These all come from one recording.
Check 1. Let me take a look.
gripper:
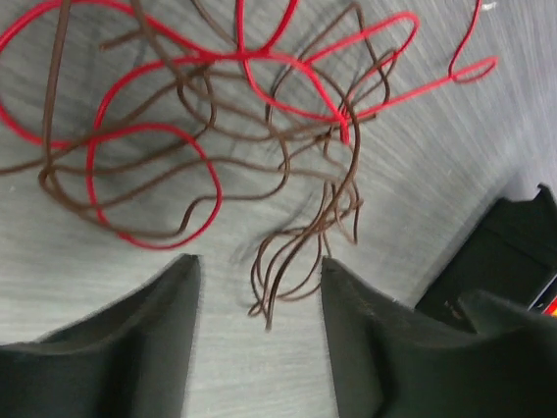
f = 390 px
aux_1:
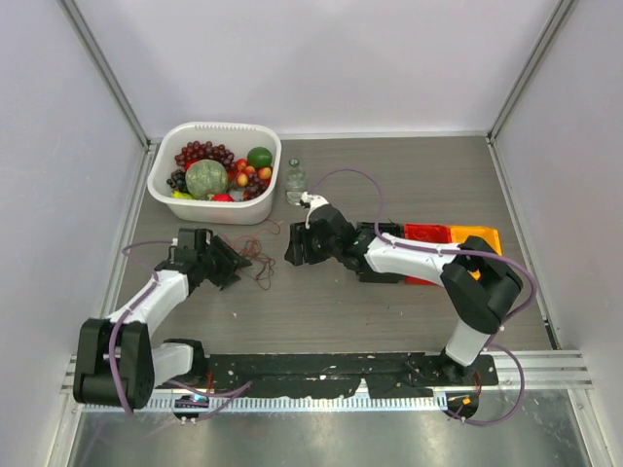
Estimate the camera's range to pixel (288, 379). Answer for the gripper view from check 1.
296 mm.
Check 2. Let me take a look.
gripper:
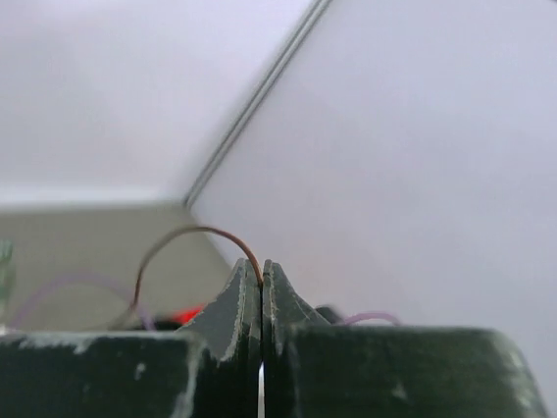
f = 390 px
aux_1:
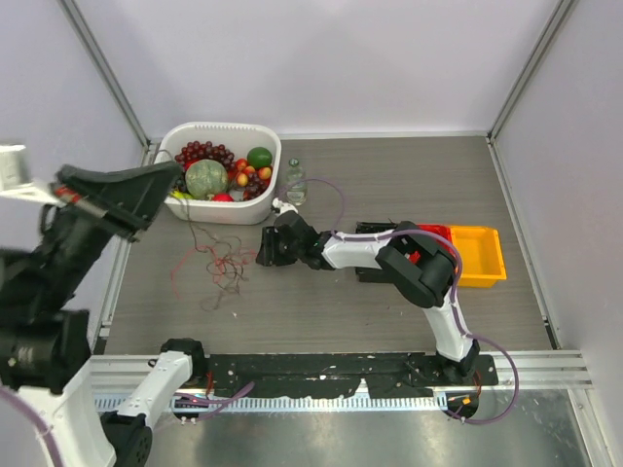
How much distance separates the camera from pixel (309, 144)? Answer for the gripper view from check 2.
1004 mm.
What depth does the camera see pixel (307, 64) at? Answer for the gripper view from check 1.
155 mm.
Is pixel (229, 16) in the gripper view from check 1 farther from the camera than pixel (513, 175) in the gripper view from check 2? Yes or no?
No.
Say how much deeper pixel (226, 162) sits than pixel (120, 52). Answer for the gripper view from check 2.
418 mm.
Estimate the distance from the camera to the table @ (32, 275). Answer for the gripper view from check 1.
128 mm.
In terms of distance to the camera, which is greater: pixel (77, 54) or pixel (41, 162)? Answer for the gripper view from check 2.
Pixel (41, 162).
